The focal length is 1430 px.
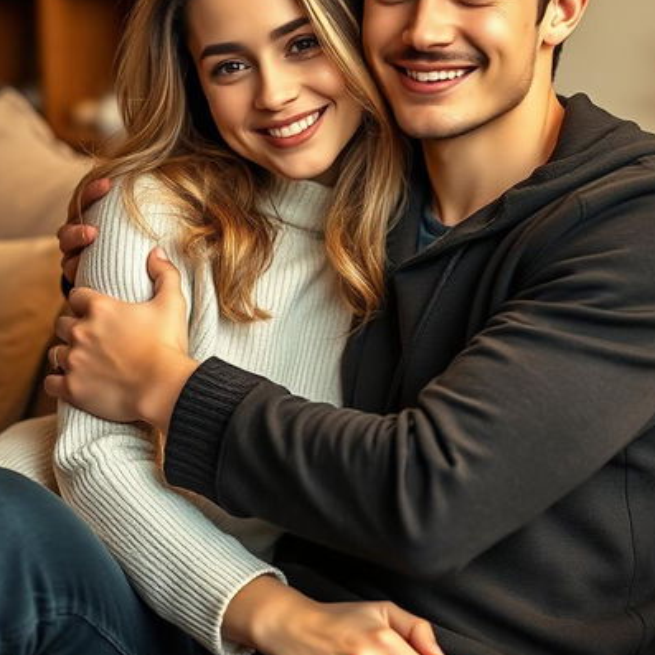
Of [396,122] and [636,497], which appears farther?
[396,122]

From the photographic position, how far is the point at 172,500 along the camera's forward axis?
1.39 metres

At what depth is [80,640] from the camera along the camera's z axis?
1286 millimetres

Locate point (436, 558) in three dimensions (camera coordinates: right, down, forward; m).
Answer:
(0.09, 0.19, 1.17)

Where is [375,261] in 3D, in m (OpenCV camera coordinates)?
(0.05, -0.07, 1.52)

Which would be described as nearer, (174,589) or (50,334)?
(174,589)

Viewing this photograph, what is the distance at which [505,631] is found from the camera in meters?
1.30

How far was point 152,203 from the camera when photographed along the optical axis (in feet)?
5.10

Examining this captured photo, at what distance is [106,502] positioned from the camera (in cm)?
140

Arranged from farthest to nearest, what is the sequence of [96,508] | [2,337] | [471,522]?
[2,337]
[96,508]
[471,522]

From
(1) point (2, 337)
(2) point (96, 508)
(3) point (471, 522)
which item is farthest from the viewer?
(1) point (2, 337)

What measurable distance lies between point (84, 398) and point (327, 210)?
355 mm

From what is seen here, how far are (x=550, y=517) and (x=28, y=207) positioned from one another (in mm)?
1260

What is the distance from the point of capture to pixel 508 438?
1159mm

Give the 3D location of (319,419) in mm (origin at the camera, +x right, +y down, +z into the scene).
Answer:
(-7, 79, 1231)

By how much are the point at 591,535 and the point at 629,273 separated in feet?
0.81

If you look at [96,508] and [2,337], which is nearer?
[96,508]

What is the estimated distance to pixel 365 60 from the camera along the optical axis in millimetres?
1541

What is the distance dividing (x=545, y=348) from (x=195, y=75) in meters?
0.65

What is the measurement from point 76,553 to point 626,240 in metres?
0.56

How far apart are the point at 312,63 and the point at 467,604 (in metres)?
0.60

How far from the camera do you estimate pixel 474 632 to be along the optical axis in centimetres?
131

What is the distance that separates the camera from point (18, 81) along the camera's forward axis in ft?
17.9
